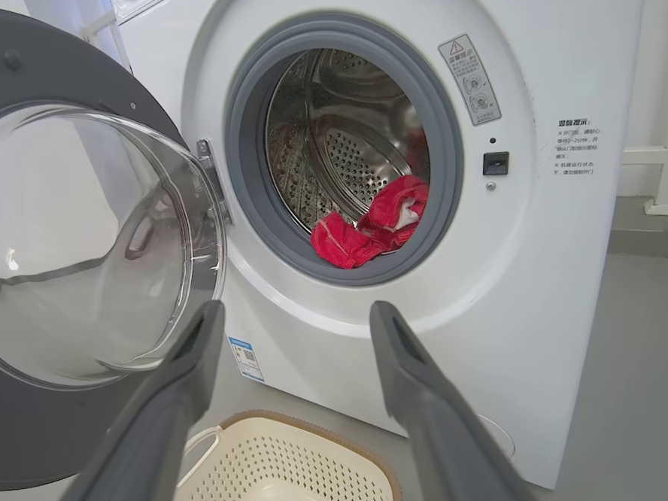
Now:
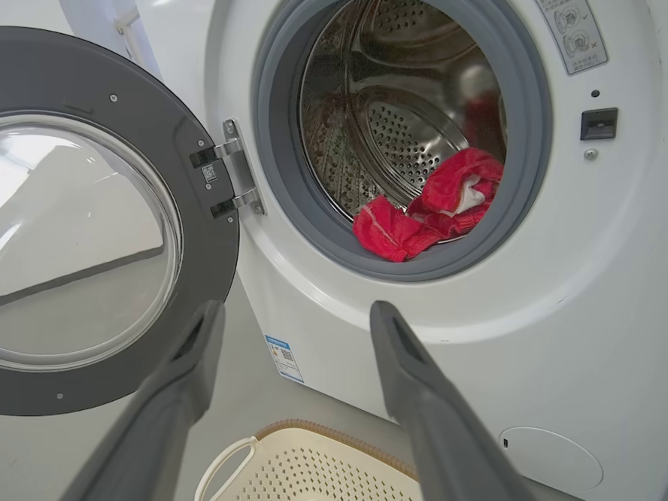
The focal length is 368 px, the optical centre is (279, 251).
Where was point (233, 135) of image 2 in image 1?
[206, 153]
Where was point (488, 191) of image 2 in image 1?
[421, 212]
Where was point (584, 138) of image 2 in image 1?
[485, 173]
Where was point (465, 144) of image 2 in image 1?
[408, 170]
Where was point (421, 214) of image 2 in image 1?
[369, 228]
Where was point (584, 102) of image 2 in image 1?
[485, 146]
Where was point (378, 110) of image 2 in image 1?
[334, 135]
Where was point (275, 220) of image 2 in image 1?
[241, 229]
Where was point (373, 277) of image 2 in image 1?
[326, 281]
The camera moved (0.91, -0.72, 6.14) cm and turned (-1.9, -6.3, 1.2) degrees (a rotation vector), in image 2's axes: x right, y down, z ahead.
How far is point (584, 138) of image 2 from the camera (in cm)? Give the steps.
In image 1: (485, 173)
Lens distortion: too large to triangulate
Estimated depth ~ 26.0 cm
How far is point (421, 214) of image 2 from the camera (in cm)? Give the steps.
In image 1: (369, 228)
Lens distortion: small
Corrected for the turn = (369, 228) rotated by (1.9, 6.3, -1.2) degrees = (413, 212)
Shift in x = 413 - 421 = -8 px, too small to triangulate
Estimated depth ~ 49.8 cm
